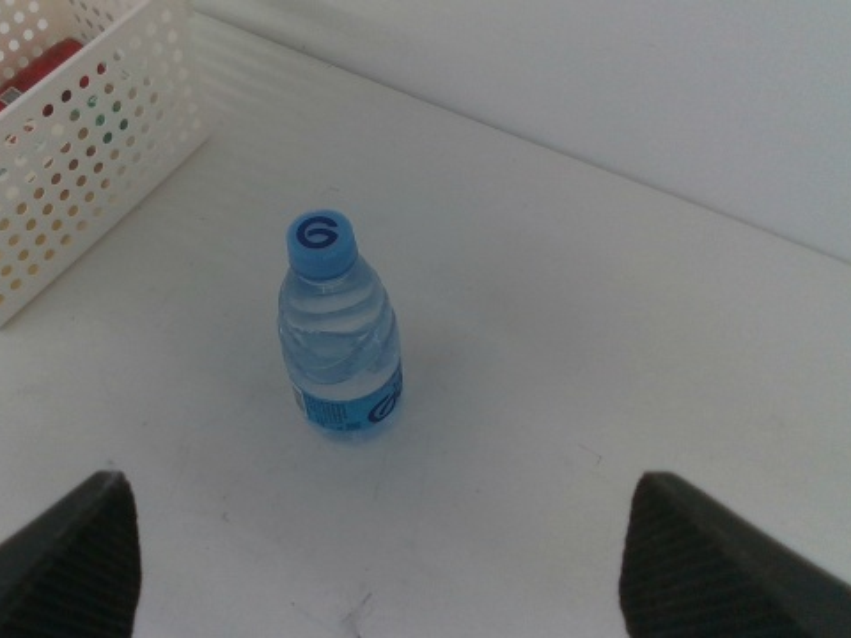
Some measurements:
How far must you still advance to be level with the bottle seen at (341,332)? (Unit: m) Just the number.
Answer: 0.260
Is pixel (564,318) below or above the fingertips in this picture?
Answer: above
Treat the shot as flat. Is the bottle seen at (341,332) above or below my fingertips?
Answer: above
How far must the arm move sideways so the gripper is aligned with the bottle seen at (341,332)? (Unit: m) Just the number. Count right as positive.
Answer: -0.004
